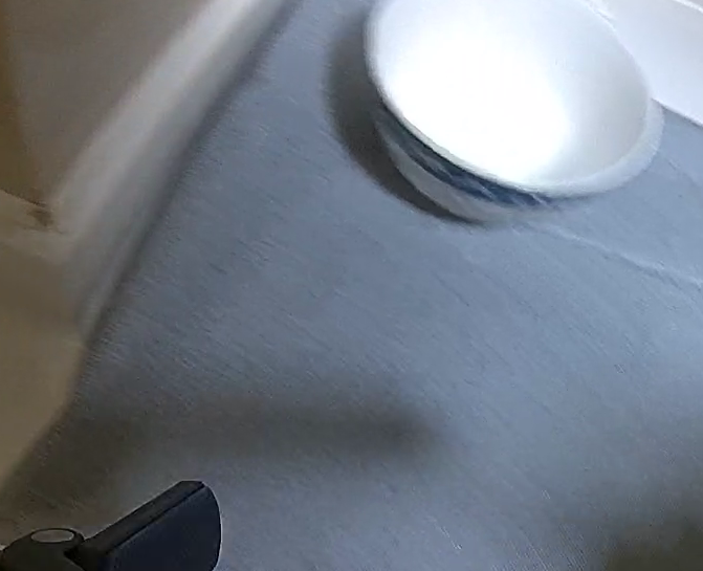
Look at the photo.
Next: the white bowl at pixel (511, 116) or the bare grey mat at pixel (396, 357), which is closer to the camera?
bare grey mat
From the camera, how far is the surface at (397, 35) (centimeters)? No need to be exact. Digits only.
30
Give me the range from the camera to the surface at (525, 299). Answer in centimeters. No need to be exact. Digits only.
31
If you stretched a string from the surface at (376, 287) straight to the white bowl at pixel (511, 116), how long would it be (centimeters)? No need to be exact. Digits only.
10
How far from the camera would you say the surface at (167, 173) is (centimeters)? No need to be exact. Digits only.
29
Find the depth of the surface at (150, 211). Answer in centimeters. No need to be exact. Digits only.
29
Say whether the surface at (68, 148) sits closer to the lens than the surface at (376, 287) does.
yes
